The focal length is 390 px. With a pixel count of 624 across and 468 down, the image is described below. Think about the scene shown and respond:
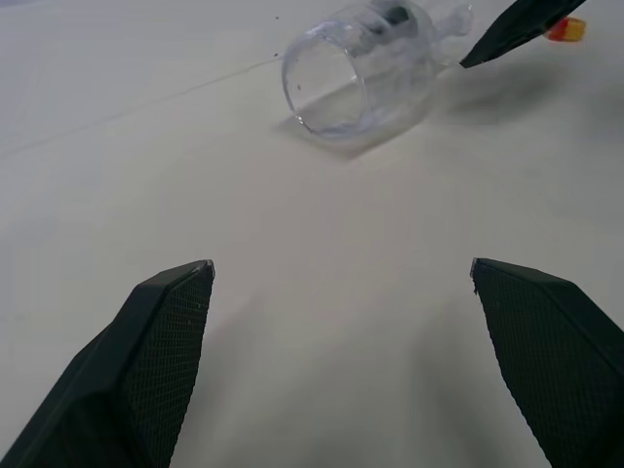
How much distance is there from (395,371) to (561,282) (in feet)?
0.213

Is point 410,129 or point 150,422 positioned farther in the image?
point 410,129

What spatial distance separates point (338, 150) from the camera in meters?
0.234

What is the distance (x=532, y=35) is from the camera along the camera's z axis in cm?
21.6

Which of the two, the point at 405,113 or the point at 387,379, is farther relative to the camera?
the point at 405,113

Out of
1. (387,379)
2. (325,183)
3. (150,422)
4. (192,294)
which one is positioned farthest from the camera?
(325,183)

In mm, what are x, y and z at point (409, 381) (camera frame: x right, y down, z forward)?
(31, 46, 122)

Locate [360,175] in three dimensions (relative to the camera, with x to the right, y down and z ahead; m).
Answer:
(0.027, -0.035, 0.221)

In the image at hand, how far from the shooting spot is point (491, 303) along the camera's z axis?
0.305 ft

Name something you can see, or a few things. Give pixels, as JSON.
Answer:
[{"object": "glass", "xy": [361, 73]}]

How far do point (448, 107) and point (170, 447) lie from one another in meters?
0.251

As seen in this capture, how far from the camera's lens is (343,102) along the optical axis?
259mm

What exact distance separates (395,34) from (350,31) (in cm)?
3.0

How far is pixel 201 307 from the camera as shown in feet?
0.306

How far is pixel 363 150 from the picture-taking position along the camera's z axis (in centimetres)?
23.3

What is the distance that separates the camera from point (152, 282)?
0.079 metres

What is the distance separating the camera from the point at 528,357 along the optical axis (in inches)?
2.98

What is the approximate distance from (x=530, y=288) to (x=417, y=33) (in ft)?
0.684
